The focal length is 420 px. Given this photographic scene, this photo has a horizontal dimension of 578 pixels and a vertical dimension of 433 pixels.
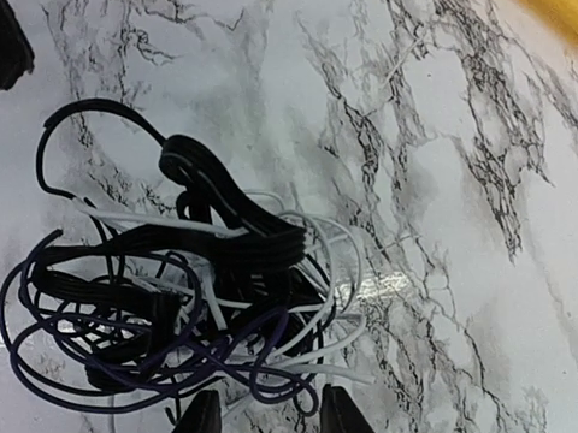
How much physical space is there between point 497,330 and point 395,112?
4.93 inches

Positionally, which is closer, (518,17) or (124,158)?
(124,158)

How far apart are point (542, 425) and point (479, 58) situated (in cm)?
21.9

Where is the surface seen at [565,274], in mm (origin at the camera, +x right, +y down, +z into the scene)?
(161, 35, 204)

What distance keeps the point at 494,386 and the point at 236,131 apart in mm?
184

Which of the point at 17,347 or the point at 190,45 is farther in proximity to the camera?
the point at 190,45

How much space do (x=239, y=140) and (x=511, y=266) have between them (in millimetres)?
155

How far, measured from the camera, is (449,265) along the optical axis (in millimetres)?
194

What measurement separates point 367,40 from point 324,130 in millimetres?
63

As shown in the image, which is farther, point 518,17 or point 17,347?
point 518,17

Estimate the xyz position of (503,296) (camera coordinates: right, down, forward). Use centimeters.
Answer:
(11.3, 4.3, 19.6)

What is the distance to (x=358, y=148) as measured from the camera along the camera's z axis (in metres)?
0.198

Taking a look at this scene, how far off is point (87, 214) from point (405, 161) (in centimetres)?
15.4

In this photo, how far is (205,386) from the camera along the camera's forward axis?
166 millimetres

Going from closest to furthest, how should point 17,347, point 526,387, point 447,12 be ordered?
point 17,347 → point 526,387 → point 447,12

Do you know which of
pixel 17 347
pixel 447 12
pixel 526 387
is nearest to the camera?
pixel 17 347

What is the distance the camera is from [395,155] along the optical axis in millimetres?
201

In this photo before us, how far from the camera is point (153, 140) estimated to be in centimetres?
18.4

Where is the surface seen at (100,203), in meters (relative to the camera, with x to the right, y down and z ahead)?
(-0.086, -0.005, 0.176)

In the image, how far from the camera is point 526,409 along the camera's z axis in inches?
7.35

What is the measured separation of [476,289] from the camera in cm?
19.4

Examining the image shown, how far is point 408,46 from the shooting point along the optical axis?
21.5cm

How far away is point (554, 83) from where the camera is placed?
0.229m
